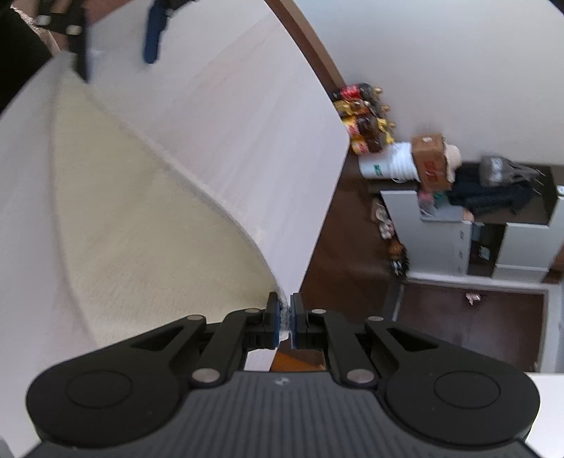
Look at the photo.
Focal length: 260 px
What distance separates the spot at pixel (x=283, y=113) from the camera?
31 cm.
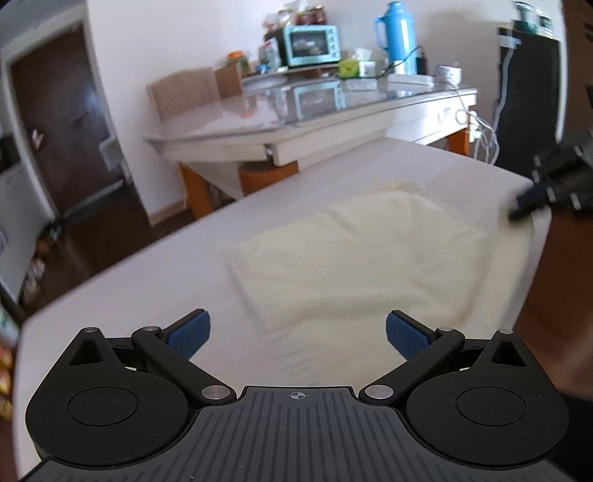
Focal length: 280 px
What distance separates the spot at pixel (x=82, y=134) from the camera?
223 cm.
